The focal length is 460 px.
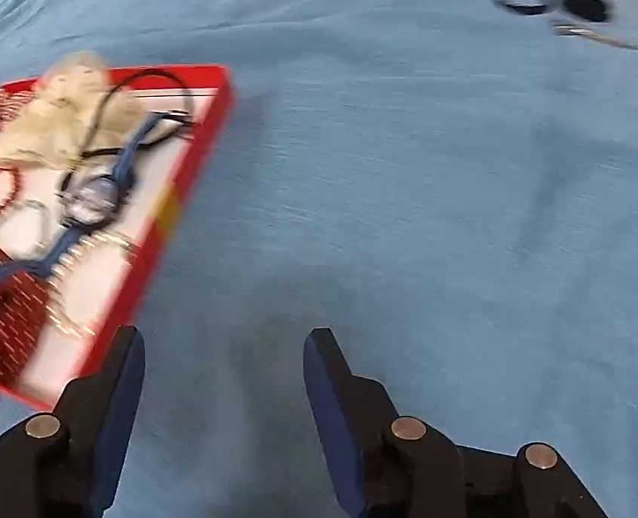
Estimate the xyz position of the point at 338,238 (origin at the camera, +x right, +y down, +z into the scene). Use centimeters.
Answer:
(1.1, -1.1, 25.1)

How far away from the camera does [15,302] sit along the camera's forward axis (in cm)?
21.8

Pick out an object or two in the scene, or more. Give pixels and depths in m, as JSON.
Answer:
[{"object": "watch", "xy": [95, 193], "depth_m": 0.269}, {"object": "small metal clip", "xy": [580, 31], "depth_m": 0.317}, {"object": "tray", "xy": [185, 189], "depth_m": 0.273}]

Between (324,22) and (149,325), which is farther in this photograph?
(324,22)

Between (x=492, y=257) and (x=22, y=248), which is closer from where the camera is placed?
(x=492, y=257)

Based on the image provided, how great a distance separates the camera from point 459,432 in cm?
19.0

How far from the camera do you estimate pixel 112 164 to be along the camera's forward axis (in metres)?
0.288

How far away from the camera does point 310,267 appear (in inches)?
9.63

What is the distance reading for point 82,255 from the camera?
0.851 feet

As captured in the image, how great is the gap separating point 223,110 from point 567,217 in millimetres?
239

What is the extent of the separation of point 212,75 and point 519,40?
24.7 cm

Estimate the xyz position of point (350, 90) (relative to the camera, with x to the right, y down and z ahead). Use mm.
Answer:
(25, -117, 309)

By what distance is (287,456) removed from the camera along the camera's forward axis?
19.3 cm

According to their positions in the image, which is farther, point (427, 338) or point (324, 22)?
point (324, 22)

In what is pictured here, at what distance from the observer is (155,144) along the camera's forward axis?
297 millimetres

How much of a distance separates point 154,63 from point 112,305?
250 mm

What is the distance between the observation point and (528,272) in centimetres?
22.6

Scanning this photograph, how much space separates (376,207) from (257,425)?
0.133 metres
